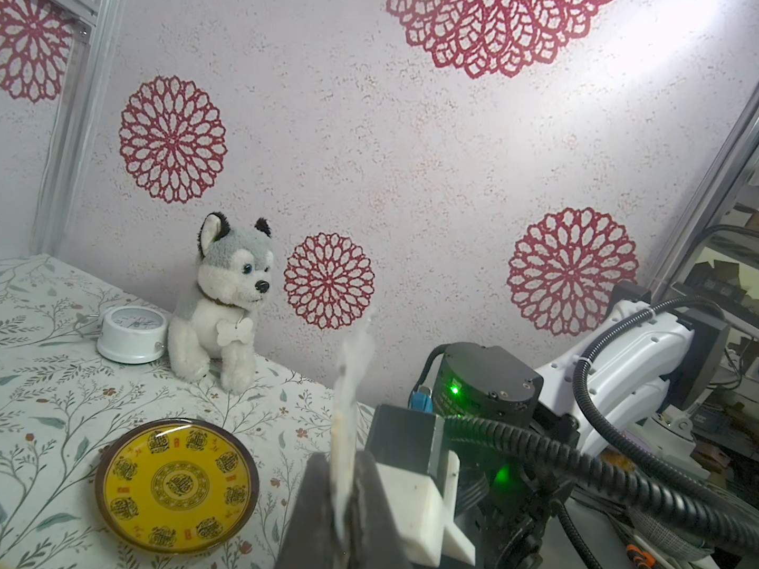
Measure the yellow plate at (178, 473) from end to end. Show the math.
Physical size ≈ 13.8 cm
Edges: (176, 418), (176, 553)
Size in the image = 553 − 418 = 135 px
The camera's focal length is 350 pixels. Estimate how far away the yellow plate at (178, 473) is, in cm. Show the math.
Depth = focal length × physical size / size in the image = 350 × 13.8 / 135 = 35.8 cm
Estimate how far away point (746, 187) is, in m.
0.531
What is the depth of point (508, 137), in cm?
59.4
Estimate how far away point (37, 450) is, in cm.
33.2
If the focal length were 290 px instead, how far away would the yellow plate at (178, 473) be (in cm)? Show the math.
Depth = focal length × physical size / size in the image = 290 × 13.8 / 135 = 29.6 cm
